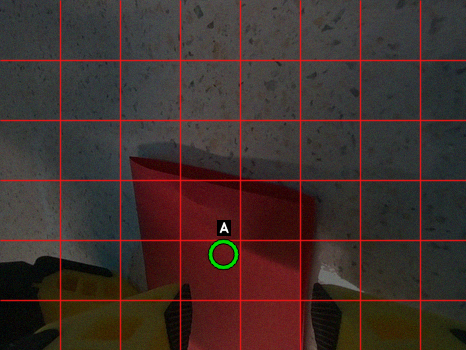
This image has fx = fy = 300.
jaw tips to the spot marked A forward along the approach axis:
30 millimeters
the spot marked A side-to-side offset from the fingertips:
Left: 11 millimeters
